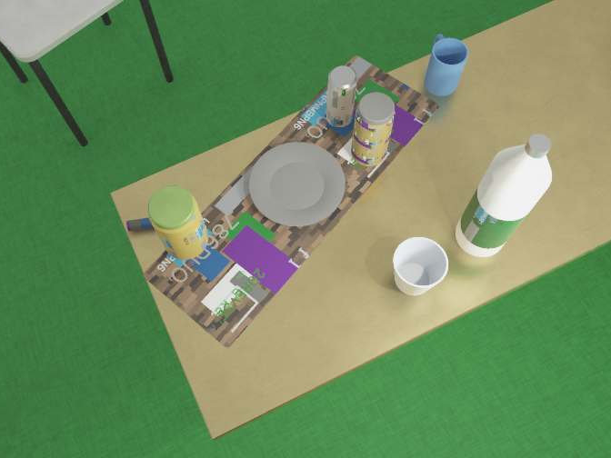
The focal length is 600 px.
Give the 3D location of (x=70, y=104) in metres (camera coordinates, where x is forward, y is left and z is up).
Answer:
(2.064, 0.833, 0.444)

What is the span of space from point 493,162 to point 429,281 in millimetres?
260

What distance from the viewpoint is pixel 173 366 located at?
5.525 ft

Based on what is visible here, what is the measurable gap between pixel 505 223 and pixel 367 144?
28.4 centimetres

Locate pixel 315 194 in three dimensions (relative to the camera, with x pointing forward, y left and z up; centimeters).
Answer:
(114.8, -1.8, 6.6)

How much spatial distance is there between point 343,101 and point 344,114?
1.78 inches

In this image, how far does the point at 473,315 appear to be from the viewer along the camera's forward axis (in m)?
1.748

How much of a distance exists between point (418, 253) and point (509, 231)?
0.504ft

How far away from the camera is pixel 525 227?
1124 millimetres

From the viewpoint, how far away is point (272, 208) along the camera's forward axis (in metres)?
1.128

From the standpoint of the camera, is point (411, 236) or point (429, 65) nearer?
point (411, 236)

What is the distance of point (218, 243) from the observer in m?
1.111

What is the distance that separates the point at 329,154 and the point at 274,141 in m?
0.119

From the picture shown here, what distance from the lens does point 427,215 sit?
113.4 centimetres

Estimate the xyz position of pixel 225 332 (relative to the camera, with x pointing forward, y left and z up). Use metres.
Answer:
(1.040, 0.140, -0.182)

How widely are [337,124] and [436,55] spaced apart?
248 millimetres

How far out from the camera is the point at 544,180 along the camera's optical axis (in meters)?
0.878

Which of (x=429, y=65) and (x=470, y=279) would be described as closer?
(x=470, y=279)

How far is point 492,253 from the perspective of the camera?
108.6cm

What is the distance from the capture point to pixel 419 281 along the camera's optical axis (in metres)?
1.076
